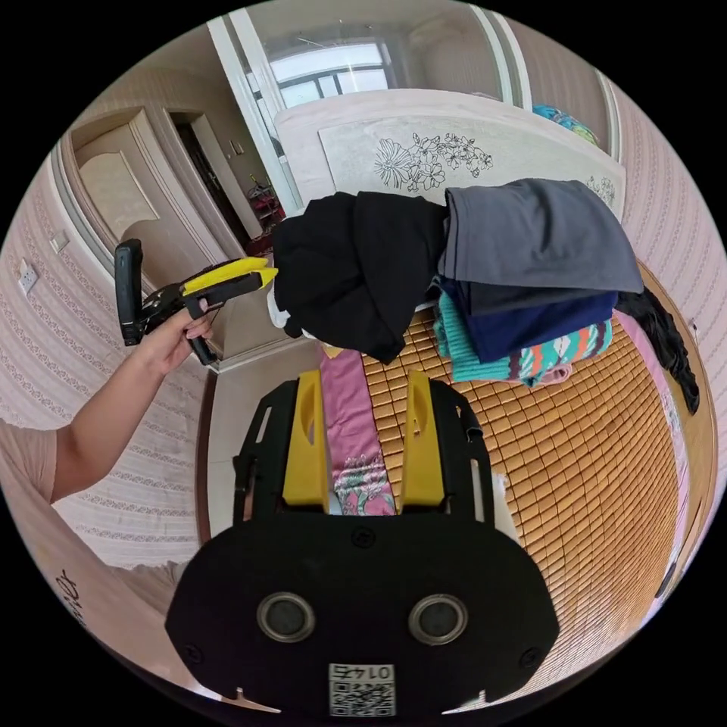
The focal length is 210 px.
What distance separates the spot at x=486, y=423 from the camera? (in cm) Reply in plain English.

Looks like 42.5 cm.

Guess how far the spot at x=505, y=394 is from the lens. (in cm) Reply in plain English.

I'd estimate 44.7 cm.

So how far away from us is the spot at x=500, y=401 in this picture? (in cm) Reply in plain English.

The depth is 44.1 cm.

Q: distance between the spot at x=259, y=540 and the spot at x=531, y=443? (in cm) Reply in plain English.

The distance is about 54.0 cm.

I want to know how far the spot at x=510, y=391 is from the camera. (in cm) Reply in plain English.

44.6 cm from the camera.

